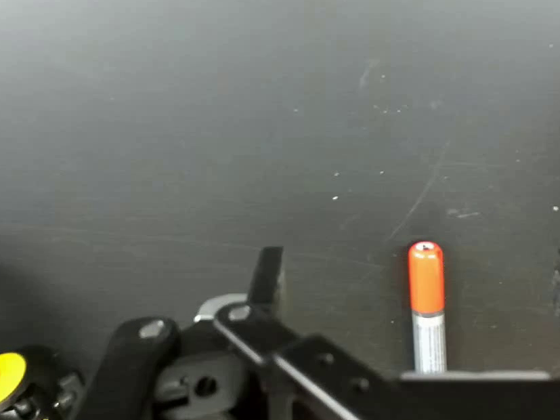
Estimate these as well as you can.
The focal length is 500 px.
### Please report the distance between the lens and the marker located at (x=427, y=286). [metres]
0.259

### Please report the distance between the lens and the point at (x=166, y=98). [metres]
0.259

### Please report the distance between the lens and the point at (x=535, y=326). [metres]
0.285

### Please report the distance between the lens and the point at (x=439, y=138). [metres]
0.253

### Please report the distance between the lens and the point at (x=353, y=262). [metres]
0.281

